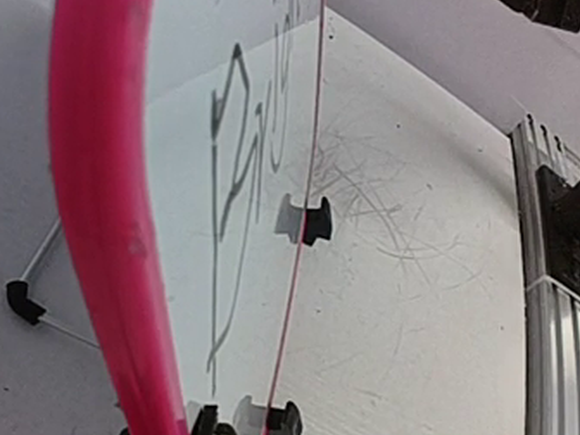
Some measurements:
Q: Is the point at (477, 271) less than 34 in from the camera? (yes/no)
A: Yes.
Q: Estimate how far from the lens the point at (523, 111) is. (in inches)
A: 29.9 in.
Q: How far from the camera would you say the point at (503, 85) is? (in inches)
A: 29.2 in.
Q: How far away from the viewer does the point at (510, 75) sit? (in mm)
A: 731 mm.
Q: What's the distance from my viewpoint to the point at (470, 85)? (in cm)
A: 75.6 cm.
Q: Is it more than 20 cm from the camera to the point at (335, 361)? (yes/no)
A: Yes.
